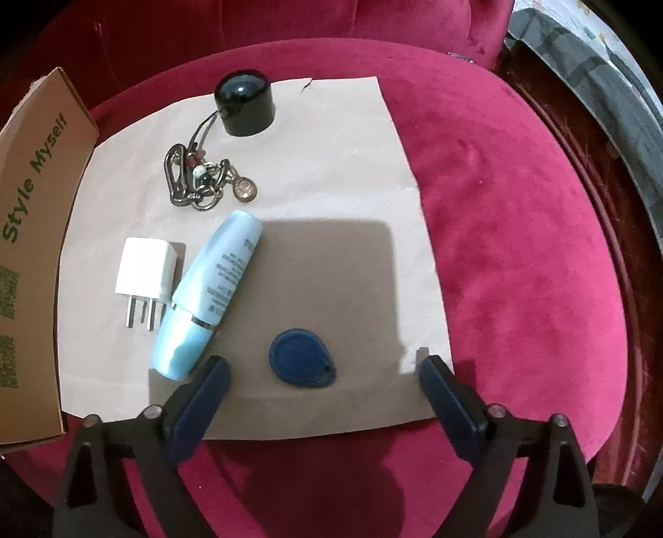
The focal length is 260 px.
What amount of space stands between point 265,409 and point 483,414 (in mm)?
93

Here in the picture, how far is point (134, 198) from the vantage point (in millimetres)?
132

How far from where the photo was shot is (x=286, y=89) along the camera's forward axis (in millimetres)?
156

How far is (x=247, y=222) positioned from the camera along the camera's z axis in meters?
0.115

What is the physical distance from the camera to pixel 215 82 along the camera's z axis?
0.168 meters

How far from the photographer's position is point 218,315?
107mm

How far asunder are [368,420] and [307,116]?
0.190 meters

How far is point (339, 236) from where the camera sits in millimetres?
131

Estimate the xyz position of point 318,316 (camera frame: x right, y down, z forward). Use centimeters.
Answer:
(-0.4, 1.5, 12.1)

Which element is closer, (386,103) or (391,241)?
(391,241)

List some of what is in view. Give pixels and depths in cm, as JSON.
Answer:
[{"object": "pale blue tube", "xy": [209, 300], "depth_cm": 10.2}, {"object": "blue key fob", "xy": [302, 358], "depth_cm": 11.4}]

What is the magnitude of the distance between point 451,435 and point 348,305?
0.076 m

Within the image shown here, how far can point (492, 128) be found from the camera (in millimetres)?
170

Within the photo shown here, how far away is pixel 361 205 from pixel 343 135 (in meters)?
0.057

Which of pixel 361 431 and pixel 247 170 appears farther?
pixel 247 170

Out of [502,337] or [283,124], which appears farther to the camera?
[283,124]

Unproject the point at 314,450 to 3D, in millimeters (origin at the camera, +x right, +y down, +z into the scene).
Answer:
(-6, 80, 106)

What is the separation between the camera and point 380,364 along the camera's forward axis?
117 millimetres
